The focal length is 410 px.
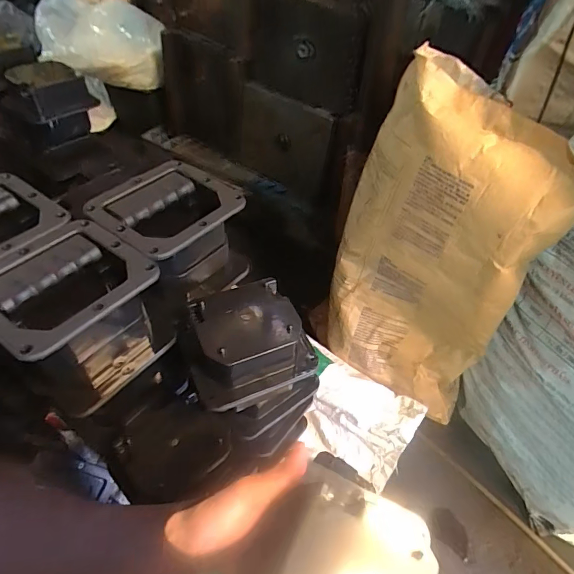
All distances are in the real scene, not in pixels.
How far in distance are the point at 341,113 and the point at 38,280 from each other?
0.959 meters

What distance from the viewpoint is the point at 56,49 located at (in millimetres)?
1439

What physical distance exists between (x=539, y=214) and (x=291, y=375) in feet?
1.353

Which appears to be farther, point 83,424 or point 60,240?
point 83,424

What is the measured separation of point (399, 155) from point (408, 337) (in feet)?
1.250

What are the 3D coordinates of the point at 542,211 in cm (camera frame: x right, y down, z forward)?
(35.8, -10.3, 56.5)

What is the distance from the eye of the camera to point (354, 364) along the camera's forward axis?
35.93 inches

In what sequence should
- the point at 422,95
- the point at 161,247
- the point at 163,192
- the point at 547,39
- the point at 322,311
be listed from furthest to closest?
the point at 322,311, the point at 547,39, the point at 422,95, the point at 163,192, the point at 161,247

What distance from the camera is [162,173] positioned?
1.754 feet

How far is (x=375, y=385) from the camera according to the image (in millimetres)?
851

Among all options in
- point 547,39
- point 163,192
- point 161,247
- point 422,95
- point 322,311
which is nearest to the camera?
point 161,247

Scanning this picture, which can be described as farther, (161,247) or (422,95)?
(422,95)

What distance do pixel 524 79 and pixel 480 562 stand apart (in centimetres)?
89.3

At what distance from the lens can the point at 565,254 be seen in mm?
623

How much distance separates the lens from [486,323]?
2.342 feet

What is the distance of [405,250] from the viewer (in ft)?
2.352

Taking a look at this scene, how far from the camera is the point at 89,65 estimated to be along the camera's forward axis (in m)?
1.350

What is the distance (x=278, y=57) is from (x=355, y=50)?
0.245 metres

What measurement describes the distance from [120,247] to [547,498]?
86.1 cm

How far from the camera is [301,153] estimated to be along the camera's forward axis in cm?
131.1

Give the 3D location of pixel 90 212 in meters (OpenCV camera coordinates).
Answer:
(-0.219, -0.082, 0.489)

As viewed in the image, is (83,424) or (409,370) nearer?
(83,424)

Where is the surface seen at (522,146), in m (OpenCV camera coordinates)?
(0.325, -0.191, 0.563)
